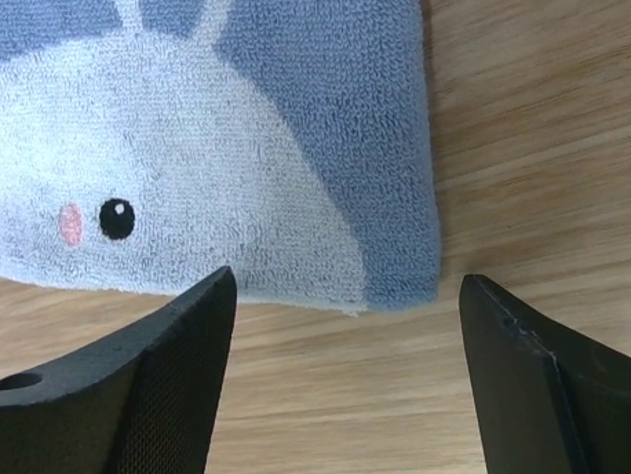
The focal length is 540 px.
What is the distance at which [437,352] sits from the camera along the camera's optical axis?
16.3 cm

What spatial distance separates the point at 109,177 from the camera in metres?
0.168

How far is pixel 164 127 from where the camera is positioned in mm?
154

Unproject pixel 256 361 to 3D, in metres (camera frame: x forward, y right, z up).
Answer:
(0.196, -0.020, -0.044)

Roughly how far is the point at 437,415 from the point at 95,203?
0.127 m

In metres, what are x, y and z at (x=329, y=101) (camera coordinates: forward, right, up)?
(0.131, 0.004, 0.033)

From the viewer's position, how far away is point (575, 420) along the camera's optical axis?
0.074 meters

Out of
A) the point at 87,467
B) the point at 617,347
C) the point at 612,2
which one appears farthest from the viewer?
the point at 617,347

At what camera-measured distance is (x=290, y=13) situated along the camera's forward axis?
0.127m

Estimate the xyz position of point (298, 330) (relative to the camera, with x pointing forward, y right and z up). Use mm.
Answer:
(182, -5, -31)

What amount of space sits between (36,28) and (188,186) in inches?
2.39

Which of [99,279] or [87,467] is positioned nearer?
[87,467]

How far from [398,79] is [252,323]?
0.334ft

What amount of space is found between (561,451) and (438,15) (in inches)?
3.87

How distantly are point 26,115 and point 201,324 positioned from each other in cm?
9.9

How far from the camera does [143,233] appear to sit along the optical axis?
0.169 metres

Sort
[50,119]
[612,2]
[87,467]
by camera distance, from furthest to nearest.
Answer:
[50,119] → [612,2] → [87,467]

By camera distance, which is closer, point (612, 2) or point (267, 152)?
point (612, 2)

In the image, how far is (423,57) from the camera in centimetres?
12.4

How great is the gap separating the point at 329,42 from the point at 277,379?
120 mm

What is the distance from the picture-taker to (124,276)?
6.90 inches

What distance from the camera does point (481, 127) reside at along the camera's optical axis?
0.132 m

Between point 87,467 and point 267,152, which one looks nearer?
point 87,467
